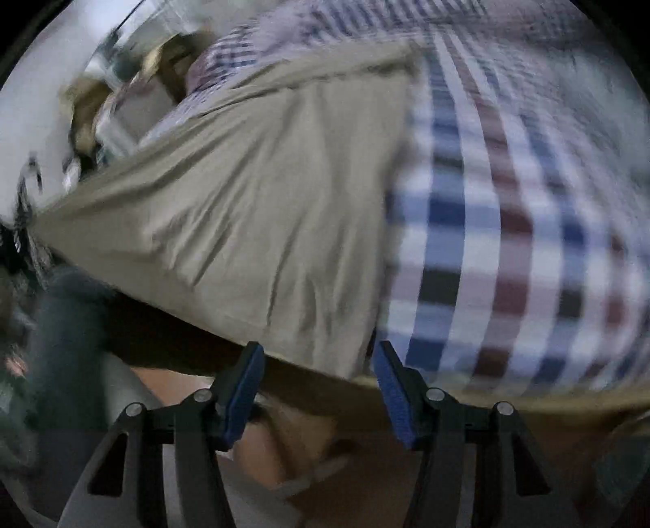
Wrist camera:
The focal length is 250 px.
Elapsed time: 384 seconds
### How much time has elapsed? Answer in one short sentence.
The elapsed time is 384 seconds.

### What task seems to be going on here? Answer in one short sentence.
The gripper seems to be about to straighten or move the bedding.

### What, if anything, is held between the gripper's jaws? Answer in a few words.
Nothing, the jaws are empty.

### What's the range from the camera to the spot at pixel (477,280) (centimeters)?
11.2 cm, roughly.

### Please determine whether the checked bedspread seen at (488,252) is closer to the camera than the spot at pixel (161,115).
yes

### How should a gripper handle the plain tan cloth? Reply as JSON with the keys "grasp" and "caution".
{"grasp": "pinch a loose edge or corner between the jaws", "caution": "pull slowly so the cloth does not snag or drag other things along"}

### I need the actual distance from the spot at pixel (304,93) to the checked bedspread seen at (488,252), not the on-screen one. [centimeters]
26.6 cm

